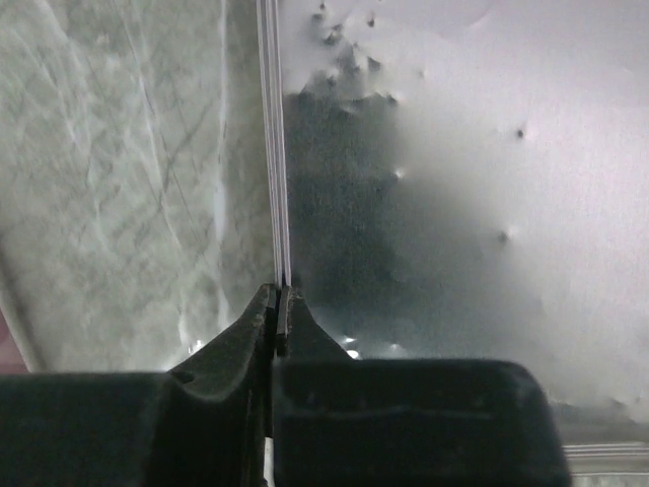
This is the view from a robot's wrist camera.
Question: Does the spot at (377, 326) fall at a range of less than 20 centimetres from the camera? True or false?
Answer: True

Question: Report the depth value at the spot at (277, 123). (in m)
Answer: Close to 0.141 metres.

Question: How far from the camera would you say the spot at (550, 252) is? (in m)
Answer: Around 0.153 metres.

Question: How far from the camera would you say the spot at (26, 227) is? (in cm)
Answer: Somewhere near 14.4 centimetres.

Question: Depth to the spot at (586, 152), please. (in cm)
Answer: 14.7 centimetres.

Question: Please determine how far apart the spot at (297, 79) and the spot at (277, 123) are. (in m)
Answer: ~0.015 metres

